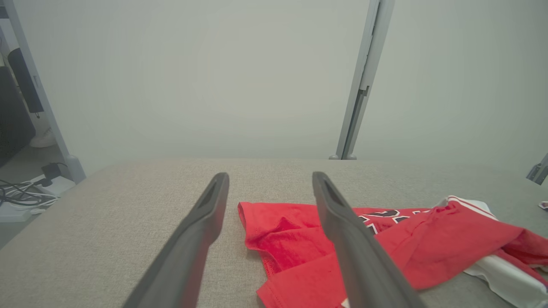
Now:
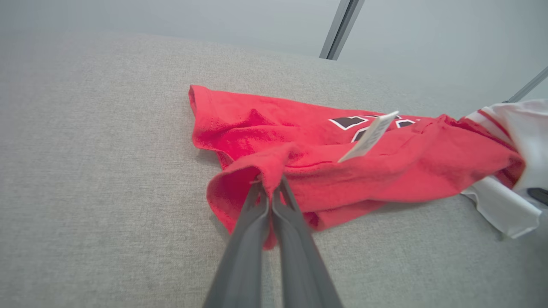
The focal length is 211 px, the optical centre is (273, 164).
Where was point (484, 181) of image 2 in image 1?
[486, 262]
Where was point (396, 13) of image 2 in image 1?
[394, 112]
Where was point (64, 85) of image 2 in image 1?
[157, 206]
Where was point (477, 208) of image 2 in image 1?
[490, 288]
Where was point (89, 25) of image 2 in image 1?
[161, 149]
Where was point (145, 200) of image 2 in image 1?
[212, 290]
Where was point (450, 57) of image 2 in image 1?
[458, 136]
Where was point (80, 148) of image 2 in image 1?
hidden
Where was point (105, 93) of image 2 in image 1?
[183, 210]
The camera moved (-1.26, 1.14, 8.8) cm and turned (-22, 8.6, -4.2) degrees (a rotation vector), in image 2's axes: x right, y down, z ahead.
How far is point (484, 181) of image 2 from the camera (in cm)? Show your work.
Match in image 1: (486, 262)
Lens distortion: too large to triangulate
Estimated depth ~ 20.4 cm
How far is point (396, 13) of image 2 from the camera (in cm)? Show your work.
Match in image 1: (394, 112)
Lens distortion: too large to triangulate
Estimated depth ~ 61.1 cm
